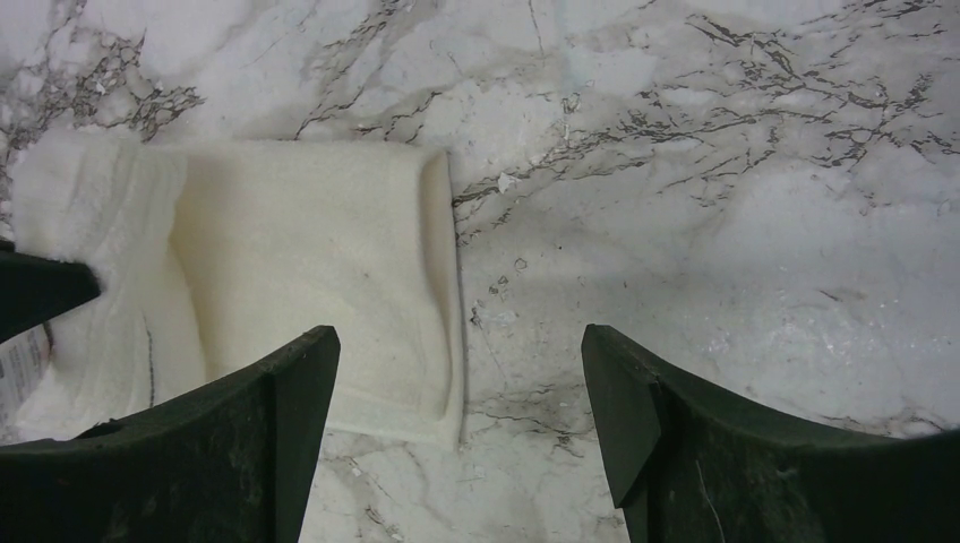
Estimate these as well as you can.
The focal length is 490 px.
fingertip-to-cream-white towel seen at (315, 246) lateral offset (cm; count right as positive) = -8
L/R of the cloth seen at (97, 186) w.r.t. gripper = left
the cloth seen at (97, 186) forward separation from the jaw tips along the gripper's pointing direction (cm) = 6
